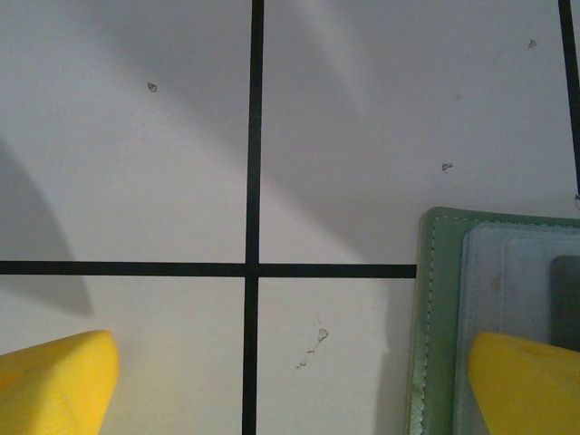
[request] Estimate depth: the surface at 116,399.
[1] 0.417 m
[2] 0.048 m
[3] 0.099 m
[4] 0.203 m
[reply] 3
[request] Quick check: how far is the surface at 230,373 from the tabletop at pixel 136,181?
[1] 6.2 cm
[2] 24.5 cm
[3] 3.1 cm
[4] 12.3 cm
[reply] 1
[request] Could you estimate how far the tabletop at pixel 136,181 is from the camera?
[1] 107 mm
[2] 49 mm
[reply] 1
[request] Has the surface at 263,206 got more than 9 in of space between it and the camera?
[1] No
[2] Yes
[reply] 1
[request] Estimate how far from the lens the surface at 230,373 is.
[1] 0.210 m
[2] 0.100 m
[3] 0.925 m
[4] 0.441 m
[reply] 2
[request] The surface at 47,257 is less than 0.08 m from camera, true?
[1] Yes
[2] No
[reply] 2
